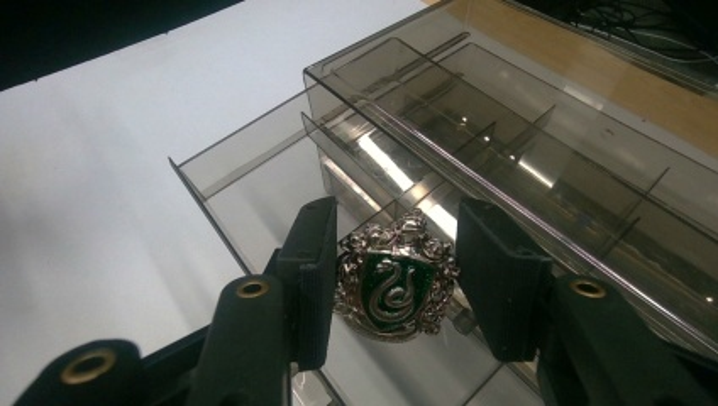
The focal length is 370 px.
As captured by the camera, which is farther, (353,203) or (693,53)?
(693,53)

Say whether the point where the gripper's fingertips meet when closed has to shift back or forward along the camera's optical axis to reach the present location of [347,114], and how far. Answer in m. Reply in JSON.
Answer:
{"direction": "forward", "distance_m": 0.066}

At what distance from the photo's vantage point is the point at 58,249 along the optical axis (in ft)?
0.822

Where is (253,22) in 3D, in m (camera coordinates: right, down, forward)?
(-0.116, -0.199, 0.405)

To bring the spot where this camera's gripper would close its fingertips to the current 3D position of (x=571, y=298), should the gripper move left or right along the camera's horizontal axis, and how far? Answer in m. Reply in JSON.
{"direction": "right", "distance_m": 0.027}

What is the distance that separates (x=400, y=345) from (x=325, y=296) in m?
0.151

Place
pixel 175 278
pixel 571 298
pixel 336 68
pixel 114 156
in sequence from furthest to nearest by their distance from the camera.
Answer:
pixel 114 156 → pixel 175 278 → pixel 336 68 → pixel 571 298

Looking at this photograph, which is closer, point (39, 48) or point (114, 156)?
point (114, 156)

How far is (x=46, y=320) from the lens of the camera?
0.223 metres

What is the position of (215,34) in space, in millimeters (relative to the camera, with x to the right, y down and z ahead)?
(-153, -181, 394)

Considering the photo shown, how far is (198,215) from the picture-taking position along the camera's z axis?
0.862 ft

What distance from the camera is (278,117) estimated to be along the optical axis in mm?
182

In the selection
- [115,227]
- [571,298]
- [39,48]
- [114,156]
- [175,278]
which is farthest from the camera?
[39,48]

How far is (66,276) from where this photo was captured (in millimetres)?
239

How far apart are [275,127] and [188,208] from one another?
123 millimetres

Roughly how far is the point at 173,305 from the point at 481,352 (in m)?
0.185

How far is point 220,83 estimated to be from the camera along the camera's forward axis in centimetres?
34.6

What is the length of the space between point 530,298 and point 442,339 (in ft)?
0.494

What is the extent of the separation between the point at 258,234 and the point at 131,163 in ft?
0.432

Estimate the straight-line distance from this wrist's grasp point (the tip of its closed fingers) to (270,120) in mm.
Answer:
97

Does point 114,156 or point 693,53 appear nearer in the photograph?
point 114,156

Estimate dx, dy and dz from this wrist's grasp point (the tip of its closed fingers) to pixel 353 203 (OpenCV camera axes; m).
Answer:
(-0.013, -0.006, 0.137)

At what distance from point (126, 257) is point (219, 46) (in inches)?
9.54

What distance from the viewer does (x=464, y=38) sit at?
0.823 feet

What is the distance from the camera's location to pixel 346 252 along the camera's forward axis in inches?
3.58

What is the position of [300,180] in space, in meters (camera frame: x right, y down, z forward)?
(-0.044, -0.017, 0.278)

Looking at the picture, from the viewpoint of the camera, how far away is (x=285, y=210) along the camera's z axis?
263mm
